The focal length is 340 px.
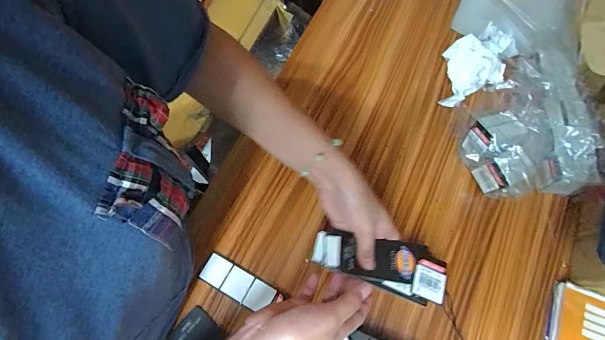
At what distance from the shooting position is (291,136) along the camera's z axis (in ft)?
1.13

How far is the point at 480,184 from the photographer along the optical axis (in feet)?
1.50

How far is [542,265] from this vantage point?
0.44m

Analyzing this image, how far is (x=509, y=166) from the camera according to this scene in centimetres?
41.7

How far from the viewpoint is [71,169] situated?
0.560 ft

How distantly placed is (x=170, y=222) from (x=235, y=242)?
0.770 feet

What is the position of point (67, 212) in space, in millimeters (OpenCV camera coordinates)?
(-122, 22, 177)

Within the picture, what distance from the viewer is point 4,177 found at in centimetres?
15.0

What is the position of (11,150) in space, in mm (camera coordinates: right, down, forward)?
(-127, -9, 149)

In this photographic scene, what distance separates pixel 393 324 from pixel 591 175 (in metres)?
0.31

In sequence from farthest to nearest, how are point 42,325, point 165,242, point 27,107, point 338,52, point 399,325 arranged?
1. point 338,52
2. point 399,325
3. point 165,242
4. point 42,325
5. point 27,107

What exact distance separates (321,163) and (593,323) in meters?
0.38

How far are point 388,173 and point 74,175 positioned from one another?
0.40m

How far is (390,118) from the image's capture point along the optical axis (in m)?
0.51

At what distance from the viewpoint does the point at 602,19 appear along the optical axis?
410 mm

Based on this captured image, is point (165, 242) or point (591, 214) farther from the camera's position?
point (591, 214)

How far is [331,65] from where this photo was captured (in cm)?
55.3

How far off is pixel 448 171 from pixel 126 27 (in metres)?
0.42

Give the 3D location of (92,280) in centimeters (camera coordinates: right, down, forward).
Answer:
(-12.2, 6.4, 19.7)

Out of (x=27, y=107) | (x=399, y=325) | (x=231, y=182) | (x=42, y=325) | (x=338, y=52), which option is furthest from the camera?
(x=338, y=52)

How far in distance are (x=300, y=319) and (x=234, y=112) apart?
0.689 ft

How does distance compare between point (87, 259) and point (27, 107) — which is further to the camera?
point (87, 259)
